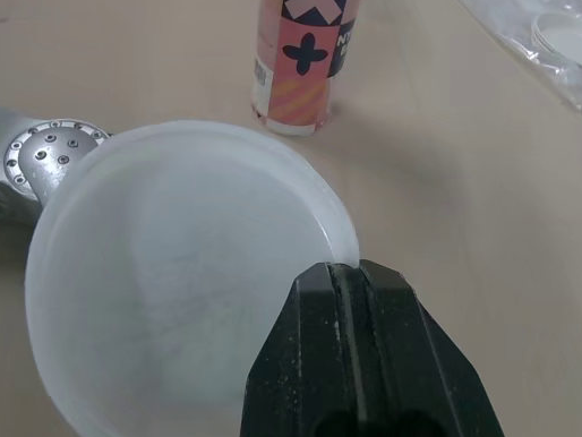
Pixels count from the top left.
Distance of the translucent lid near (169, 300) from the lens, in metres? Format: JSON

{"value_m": 0.108}

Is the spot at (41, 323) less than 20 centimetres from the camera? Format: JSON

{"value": true}

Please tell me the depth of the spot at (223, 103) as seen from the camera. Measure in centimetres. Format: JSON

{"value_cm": 35.0}

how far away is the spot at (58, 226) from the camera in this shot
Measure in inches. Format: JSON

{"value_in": 3.9}

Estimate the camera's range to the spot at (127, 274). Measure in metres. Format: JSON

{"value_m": 0.106}

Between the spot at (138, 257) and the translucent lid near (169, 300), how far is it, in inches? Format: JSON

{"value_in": 0.5}

